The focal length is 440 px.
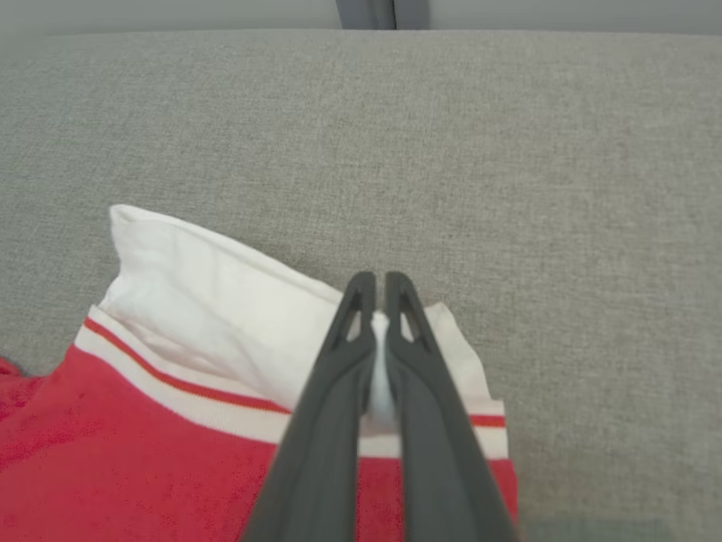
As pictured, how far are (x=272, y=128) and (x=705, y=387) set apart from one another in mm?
206

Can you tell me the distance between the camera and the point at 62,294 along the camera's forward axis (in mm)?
192

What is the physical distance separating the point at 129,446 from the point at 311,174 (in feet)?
0.41

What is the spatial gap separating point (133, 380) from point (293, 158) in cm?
11.2

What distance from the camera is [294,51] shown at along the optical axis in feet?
0.78

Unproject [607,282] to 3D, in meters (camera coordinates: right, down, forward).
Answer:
(0.091, 0.004, 0.155)

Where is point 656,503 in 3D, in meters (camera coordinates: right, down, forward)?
(0.092, 0.073, 0.130)

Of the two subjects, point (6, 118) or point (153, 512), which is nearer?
point (153, 512)

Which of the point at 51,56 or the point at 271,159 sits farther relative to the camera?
the point at 51,56

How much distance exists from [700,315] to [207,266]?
0.17 meters

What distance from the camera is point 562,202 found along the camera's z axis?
0.556ft

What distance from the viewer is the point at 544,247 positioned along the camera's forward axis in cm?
16.3

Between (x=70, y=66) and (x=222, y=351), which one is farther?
(x=70, y=66)

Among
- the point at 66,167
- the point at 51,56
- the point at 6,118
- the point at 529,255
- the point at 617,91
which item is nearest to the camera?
the point at 529,255

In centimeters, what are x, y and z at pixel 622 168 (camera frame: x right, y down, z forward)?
(10.8, -4.3, 17.2)

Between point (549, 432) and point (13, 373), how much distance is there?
20.4cm

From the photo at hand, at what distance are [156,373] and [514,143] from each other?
0.17 metres

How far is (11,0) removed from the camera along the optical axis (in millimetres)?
588

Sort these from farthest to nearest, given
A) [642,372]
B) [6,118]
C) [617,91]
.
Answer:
[6,118] → [617,91] → [642,372]

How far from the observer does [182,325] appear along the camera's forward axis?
5.99 inches

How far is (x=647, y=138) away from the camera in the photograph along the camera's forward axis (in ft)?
0.58

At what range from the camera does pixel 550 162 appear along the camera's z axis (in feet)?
0.58

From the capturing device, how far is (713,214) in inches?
6.21
